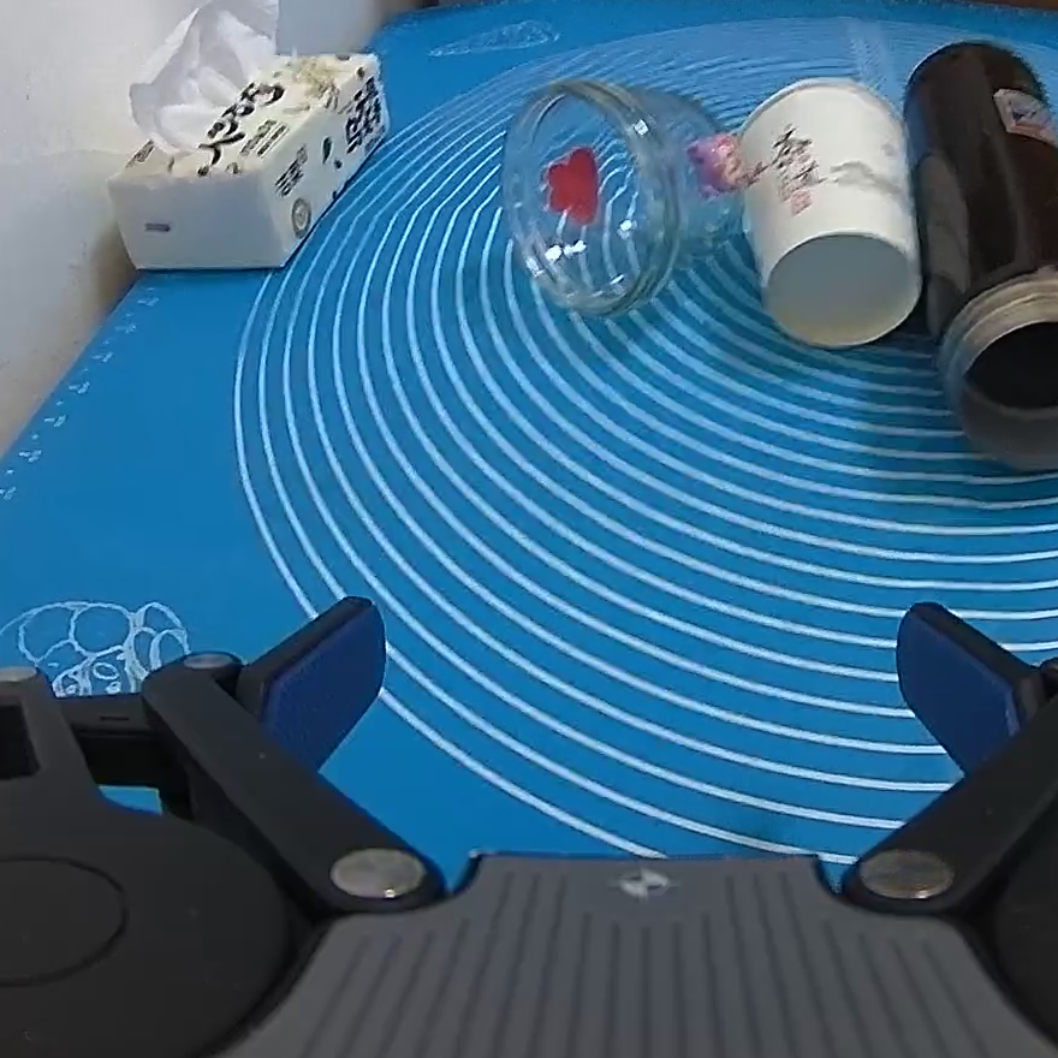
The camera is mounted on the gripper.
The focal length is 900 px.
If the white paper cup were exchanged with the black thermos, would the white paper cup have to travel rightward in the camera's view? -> yes
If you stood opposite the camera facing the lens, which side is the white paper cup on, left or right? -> left
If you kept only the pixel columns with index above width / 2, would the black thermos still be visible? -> yes
